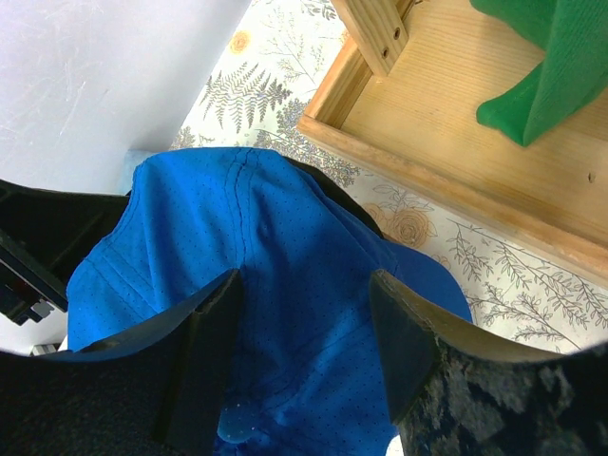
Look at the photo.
Operator: Which one's further back, pixel (541,62) or the blue crown at (285,247)?
Robot: The more distant is pixel (541,62).
Operator: Less than 100 mm between the lens and pixel (381,268)? Write 1 for yes and 0 for no.
Robot: 0
Operator: Does the camera see pixel (188,159) from a shorter distance than pixel (465,356)? Write 1 for yes and 0 for no.
Robot: 0
Operator: Give me the range from the camera to pixel (247,313).
Robot: 142 mm, roughly.
Operator: Of pixel (322,76) and pixel (110,229), which is a longer way from the camera?
Robot: Pixel (322,76) lies farther out.
Operator: Pixel (465,356) to the blue crown at (285,247), how far?
Robot: About 93 mm, straight-line.
Operator: Estimate, in the real 3D scene, the distance from pixel (541,62) to pixel (247,313).
Robot: My estimate is 336 mm.
